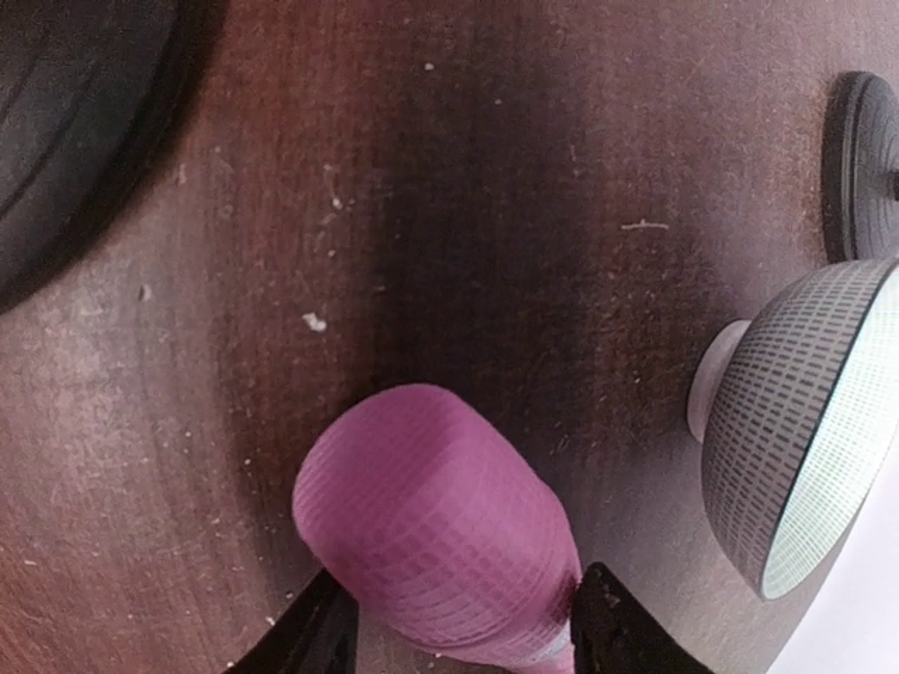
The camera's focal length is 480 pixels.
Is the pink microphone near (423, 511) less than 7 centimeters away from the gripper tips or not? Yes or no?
yes
